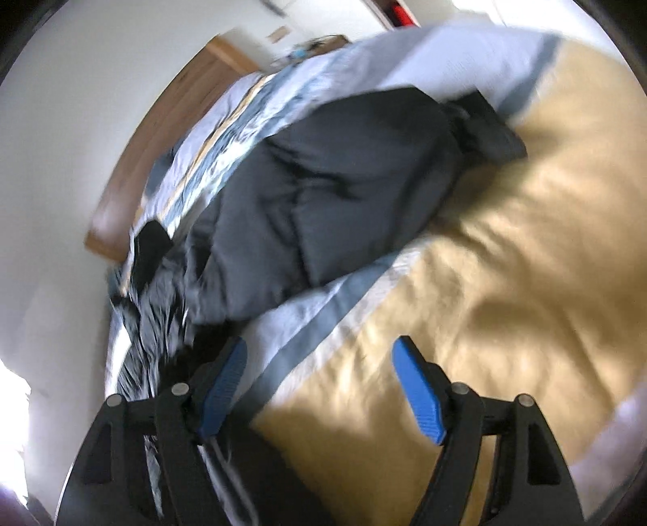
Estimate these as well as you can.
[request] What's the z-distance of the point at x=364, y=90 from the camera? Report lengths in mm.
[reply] 266
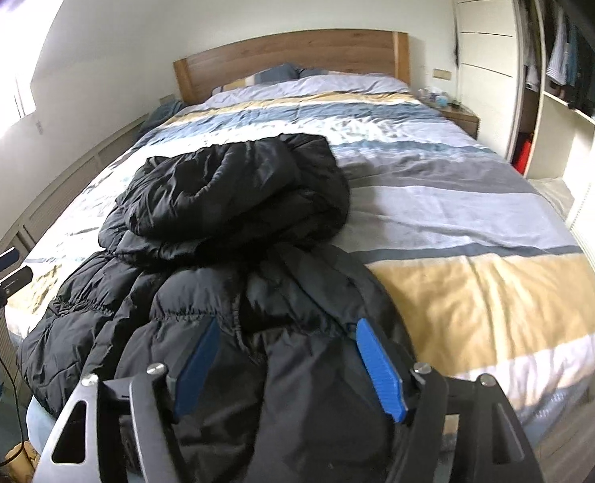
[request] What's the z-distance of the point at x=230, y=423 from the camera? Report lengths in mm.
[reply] 154
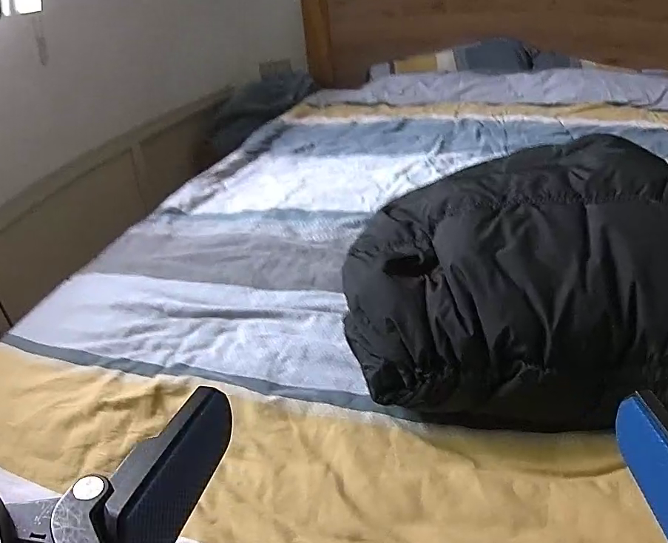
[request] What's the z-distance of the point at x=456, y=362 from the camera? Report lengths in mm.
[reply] 336
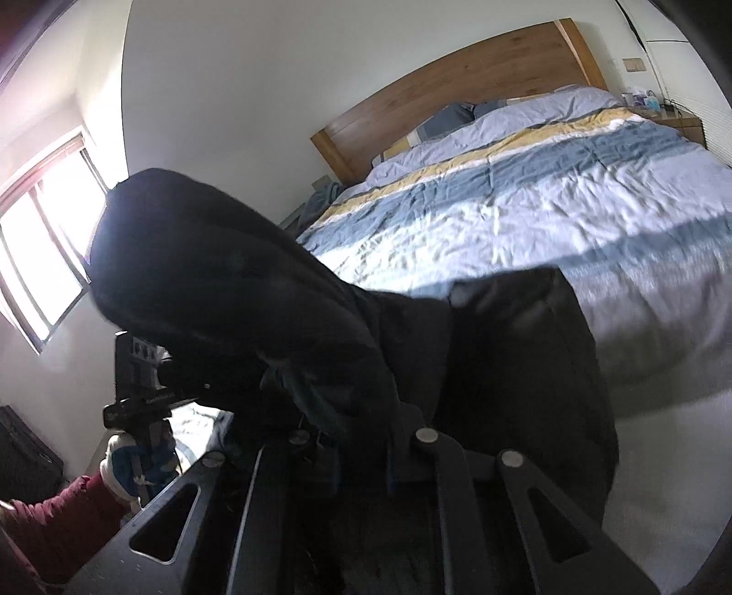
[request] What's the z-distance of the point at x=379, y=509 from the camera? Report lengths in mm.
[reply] 78
